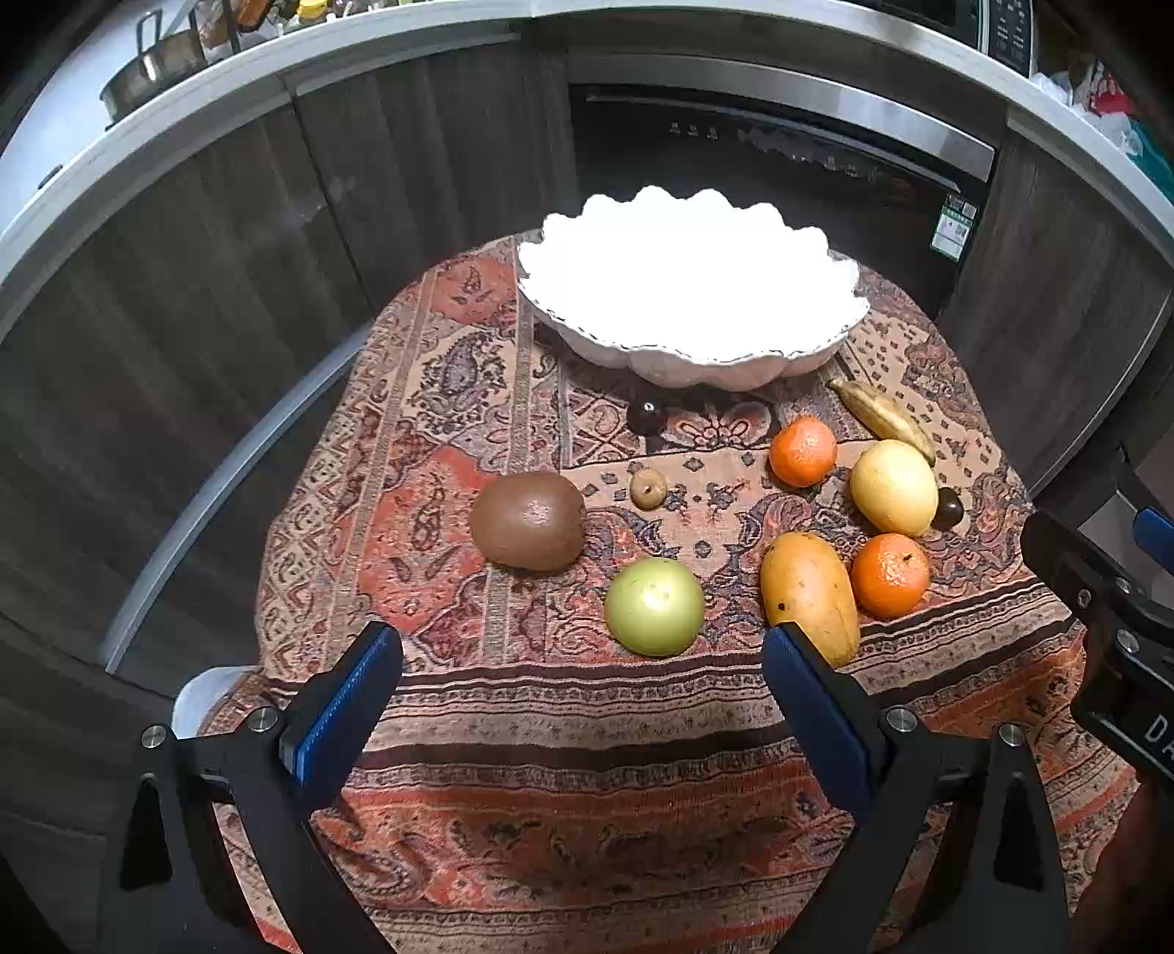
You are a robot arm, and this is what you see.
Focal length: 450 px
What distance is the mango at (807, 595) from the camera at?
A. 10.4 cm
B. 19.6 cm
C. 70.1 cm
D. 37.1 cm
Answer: B
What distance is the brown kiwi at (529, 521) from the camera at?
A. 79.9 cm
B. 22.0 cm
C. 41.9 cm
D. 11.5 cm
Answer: B
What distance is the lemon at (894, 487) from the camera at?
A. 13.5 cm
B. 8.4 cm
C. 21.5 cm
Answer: C
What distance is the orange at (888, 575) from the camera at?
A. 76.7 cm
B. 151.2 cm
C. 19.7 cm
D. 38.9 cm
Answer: C
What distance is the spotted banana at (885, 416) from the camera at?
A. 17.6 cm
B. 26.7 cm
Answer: B
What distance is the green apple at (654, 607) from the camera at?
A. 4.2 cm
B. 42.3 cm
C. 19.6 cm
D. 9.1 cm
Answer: C
